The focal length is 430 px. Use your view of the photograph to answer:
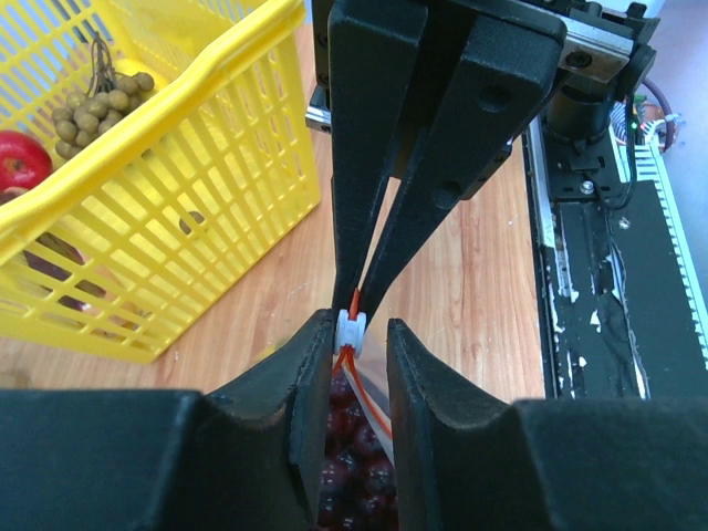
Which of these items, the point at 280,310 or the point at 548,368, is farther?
the point at 280,310

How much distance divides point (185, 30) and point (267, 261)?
9.97 inches

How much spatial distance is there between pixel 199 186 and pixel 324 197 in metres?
0.16

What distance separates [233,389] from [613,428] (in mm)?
66

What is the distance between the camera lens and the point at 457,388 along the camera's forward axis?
8.3cm

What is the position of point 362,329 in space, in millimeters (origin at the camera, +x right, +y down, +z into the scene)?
(0, 21, 153)

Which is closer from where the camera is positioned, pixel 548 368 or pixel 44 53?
pixel 548 368

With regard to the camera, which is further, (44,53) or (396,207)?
(44,53)

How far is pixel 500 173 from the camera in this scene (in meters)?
0.48

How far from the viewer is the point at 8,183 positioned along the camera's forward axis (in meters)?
0.52

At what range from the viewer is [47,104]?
567 millimetres

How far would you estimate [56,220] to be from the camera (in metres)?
0.24

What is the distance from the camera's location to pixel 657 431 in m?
0.03

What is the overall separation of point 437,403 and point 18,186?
64.2cm

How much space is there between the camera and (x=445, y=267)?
1.428 feet

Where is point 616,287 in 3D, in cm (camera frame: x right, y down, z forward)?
(23.7, 1.6, 39.8)

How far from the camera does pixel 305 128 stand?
383 mm
